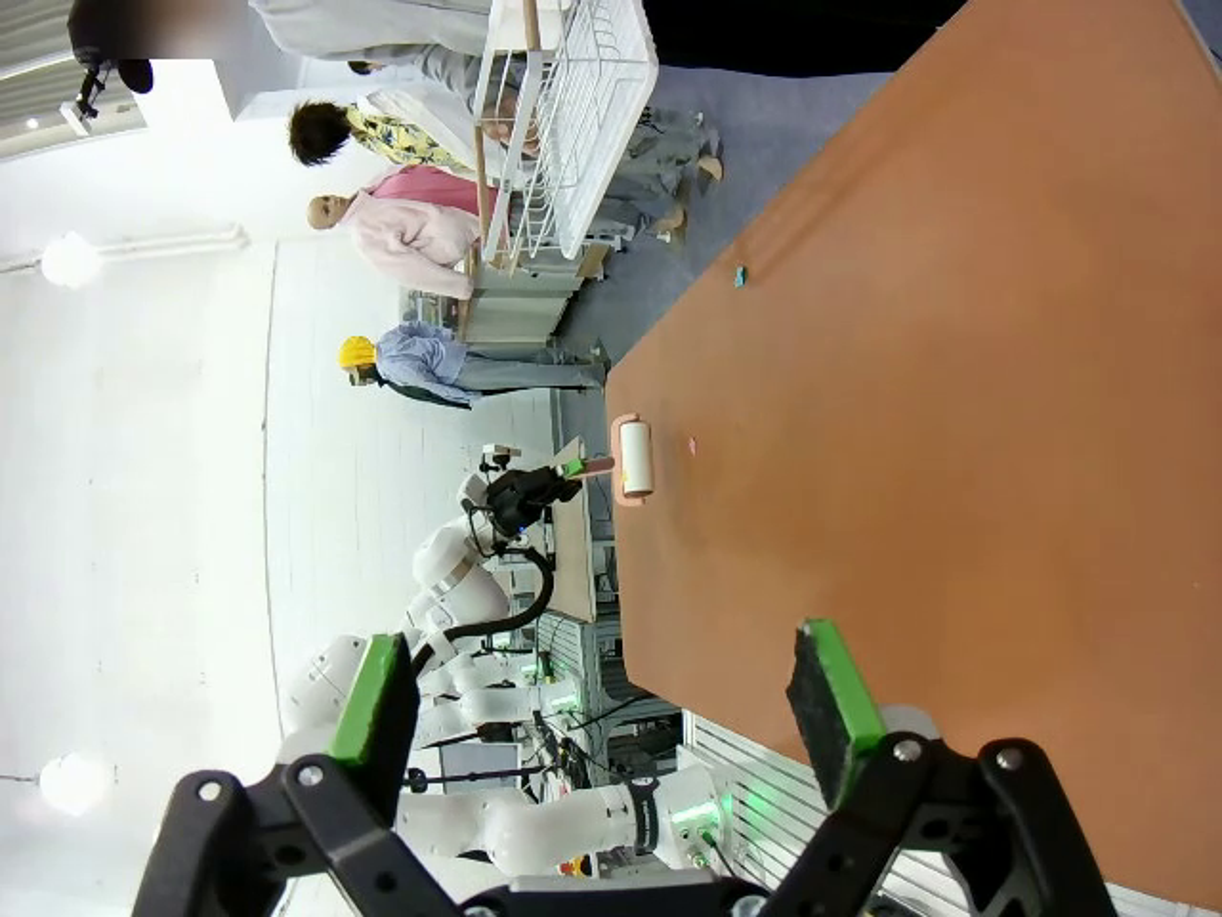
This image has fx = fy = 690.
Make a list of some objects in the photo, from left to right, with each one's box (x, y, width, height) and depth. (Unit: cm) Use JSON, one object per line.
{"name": "round white lamp", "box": [0, 753, 113, 65], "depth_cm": 287.2}
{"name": "round white lamp", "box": [40, 233, 63, 55], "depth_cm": 333.2}

